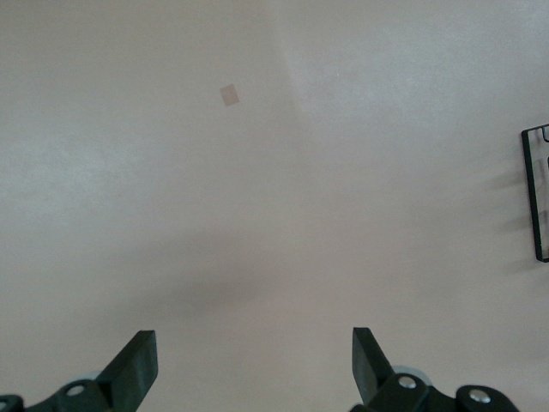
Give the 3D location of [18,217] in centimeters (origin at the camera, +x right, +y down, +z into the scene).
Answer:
(-45.2, 1.4, 57.6)

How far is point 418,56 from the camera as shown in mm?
518

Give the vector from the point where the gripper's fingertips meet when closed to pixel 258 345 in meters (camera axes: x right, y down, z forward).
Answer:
(-0.024, 0.185, 0.441)

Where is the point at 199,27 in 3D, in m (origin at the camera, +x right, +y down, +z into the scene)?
(-0.122, -0.286, 0.518)

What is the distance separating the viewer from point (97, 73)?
20.97 inches

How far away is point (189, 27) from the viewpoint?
0.518m

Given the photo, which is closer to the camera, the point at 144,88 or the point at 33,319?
the point at 144,88

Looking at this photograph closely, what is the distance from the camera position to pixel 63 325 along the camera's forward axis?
0.608 m

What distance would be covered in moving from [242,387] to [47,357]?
370mm

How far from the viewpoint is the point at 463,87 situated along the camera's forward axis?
0.524m

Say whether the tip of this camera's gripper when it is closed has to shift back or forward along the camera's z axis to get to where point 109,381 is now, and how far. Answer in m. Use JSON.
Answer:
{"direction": "back", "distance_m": 0.051}

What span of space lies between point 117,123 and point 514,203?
2.213 feet

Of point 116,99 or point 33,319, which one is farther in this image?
point 33,319

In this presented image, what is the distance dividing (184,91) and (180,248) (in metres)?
0.262

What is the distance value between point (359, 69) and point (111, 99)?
40.5 centimetres

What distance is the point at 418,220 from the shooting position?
0.561 metres

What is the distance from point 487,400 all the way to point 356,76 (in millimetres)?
512

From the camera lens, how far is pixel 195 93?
534 millimetres

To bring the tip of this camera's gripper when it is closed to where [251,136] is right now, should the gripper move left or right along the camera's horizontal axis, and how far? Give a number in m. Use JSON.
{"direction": "left", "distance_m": 0.031}

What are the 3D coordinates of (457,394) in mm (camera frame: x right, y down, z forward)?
(55, 56, 100)

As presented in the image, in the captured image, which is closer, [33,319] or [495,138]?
[495,138]

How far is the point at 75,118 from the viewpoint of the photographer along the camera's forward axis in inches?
21.47

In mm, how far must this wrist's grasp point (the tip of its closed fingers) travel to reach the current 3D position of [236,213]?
410

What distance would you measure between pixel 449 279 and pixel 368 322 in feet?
0.522

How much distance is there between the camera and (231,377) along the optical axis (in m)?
0.617
